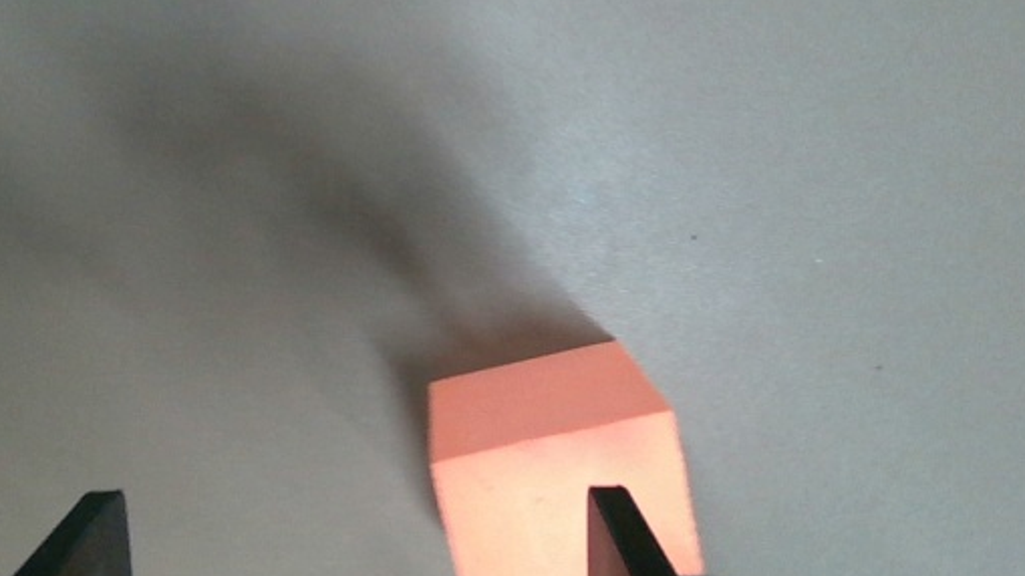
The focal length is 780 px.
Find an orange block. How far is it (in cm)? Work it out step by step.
Position in the image: (530, 434)
Endpoints: (446, 529), (685, 474)
Size in the image = sqrt((685 - 446)**2 + (529 - 474)**2) = 245 px
Physical size ~ 6.0 cm
Depth = focal length * physical size / size in the image = 780 * 6.0 / 245 = 19.1 cm
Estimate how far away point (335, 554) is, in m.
0.260
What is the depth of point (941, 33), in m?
0.231
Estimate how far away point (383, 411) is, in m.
0.252
